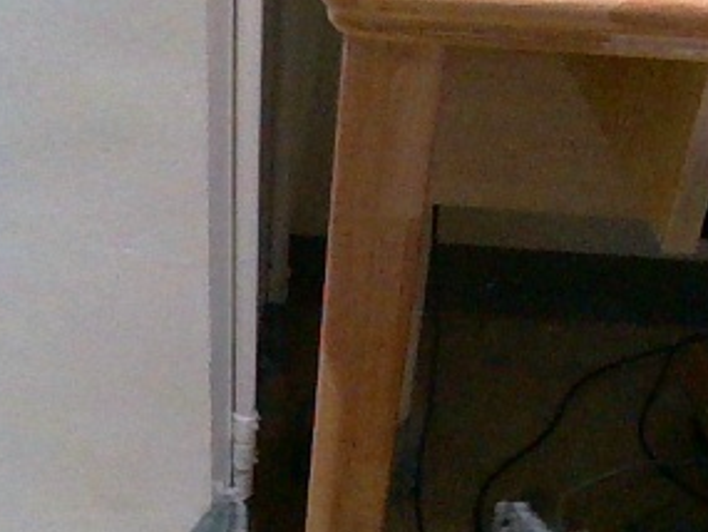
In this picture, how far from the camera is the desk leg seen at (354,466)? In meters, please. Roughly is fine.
0.47 m
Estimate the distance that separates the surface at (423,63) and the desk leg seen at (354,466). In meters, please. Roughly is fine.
0.20 m
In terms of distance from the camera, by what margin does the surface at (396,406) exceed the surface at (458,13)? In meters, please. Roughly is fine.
0.11 m
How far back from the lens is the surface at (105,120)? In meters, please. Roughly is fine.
0.71 m
